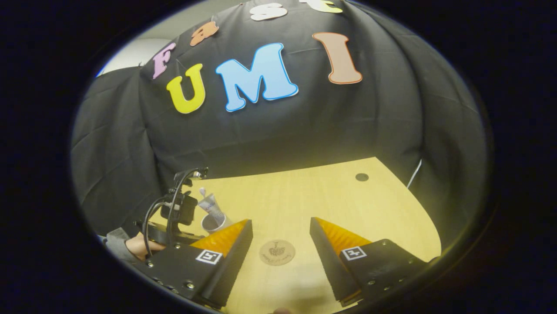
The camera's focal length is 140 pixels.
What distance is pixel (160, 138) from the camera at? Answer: About 74.3 centimetres.
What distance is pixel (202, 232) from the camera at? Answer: About 37.5 centimetres.
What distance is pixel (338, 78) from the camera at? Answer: About 42.9 centimetres.
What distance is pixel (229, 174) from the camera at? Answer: About 77.8 centimetres.
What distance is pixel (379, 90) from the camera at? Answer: About 40.0 centimetres.
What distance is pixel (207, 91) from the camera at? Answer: About 58.7 centimetres.
